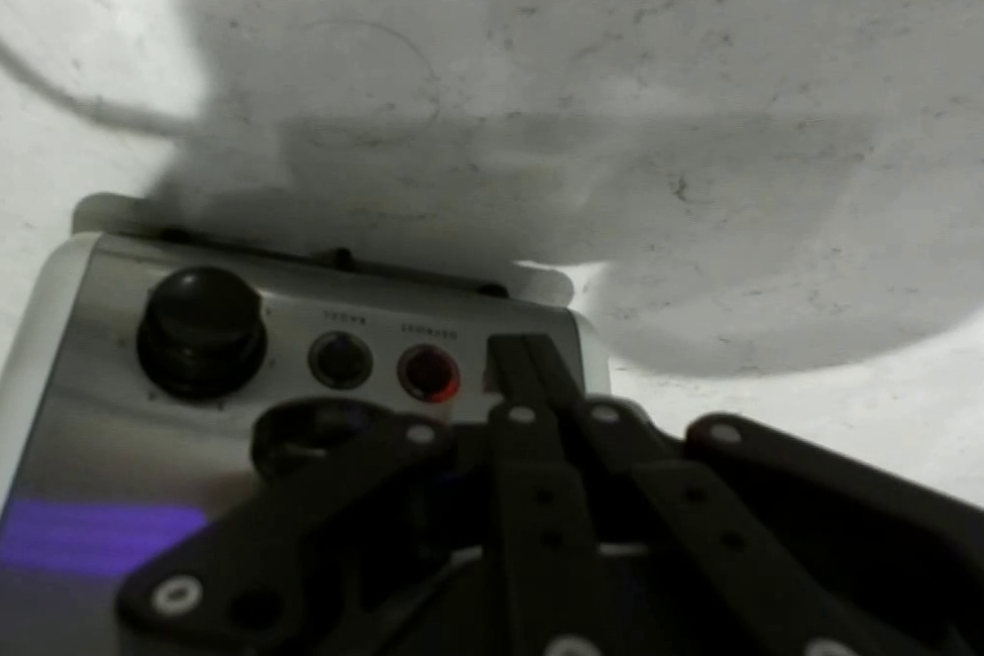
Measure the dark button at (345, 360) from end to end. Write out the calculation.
Actual size ~ 1.6 cm
Endpoints: (308, 360), (372, 360)
Apparent size = 372 - 308 = 64 px
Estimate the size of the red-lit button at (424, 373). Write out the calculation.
Actual size ~ 1.7 cm
Endpoints: (397, 373), (459, 373)
Apparent size = 459 - 397 = 62 px
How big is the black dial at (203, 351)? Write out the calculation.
Actual size ~ 3.1 cm
Endpoints: (194, 267), (208, 398)
Apparent size = sqrt((208 - 194)**2 + (398 - 267)**2) = 132 px
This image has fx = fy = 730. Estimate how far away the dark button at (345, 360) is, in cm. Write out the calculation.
Distance = focal length * actual size / apparent size = 730 * 1.6 / 64 = 18.2 cm
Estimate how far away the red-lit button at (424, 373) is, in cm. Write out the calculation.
Distance = focal length * actual size / apparent size = 730 * 1.7 / 62 = 20.0 cm
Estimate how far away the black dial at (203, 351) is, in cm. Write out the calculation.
Distance = focal length * actual size / apparent size = 730 * 3.1 / 132 = 17.1 cm
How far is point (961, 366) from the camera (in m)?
0.26
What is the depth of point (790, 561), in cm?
8.3
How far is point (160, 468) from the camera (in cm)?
16.0
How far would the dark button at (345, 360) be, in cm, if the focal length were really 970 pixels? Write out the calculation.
Distance = focal length * actual size / apparent size = 970 * 1.6 / 64 = 24.2 cm
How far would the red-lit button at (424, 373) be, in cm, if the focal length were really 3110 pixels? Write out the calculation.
Distance = focal length * actual size / apparent size = 3110 * 1.7 / 62 = 85.3 cm
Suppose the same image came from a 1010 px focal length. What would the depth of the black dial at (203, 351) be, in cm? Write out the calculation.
Distance = focal length * actual size / apparent size = 1010 * 3.1 / 132 = 23.7 cm
